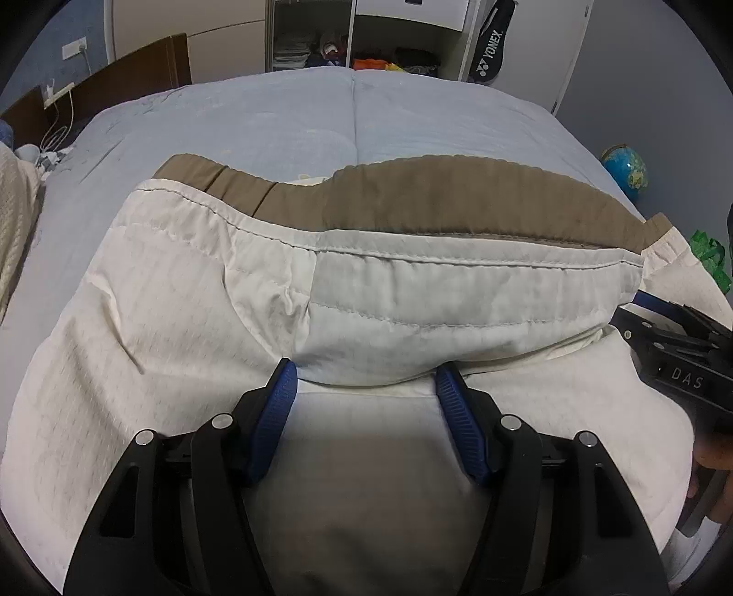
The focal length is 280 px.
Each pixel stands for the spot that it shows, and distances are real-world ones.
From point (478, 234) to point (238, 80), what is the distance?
76.7cm

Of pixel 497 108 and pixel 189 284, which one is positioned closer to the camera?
pixel 189 284

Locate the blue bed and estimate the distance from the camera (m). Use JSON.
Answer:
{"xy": [284, 114], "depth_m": 0.355}

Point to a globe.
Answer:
(626,170)

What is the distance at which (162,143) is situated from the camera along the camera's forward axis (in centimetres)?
31.3

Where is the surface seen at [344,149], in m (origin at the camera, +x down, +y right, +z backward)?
(-0.177, -0.025, -0.295)

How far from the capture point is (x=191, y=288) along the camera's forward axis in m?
0.110

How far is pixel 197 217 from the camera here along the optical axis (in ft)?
0.379

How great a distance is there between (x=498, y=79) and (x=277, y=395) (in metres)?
2.027

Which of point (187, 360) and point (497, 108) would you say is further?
point (497, 108)

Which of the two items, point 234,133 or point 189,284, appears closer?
point 189,284

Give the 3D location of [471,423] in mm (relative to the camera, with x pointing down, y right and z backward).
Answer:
(37, 32, -76)

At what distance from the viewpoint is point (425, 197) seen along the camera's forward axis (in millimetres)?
98

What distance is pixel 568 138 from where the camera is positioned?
0.485 meters

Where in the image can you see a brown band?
(458,196)

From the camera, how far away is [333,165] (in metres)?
0.273

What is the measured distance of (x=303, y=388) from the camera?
11.8cm

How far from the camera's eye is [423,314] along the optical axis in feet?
0.322

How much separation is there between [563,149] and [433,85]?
33.3 cm

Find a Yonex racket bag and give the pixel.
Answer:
(490,50)

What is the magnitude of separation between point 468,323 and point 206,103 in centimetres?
63.6
